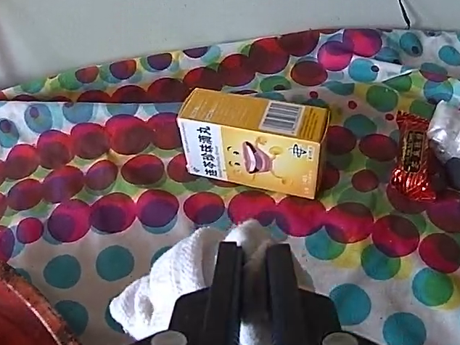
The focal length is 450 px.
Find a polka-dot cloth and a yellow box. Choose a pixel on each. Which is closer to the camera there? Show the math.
Polka-dot cloth: at (64, 173), depth ≈ 30.3 cm
Yellow box: at (241, 140), depth ≈ 26.0 cm
Compare the depths: 26.0 < 30.3
Closer to the camera: yellow box
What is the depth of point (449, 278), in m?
0.23
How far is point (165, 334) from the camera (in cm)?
7.7
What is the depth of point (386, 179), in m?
0.28
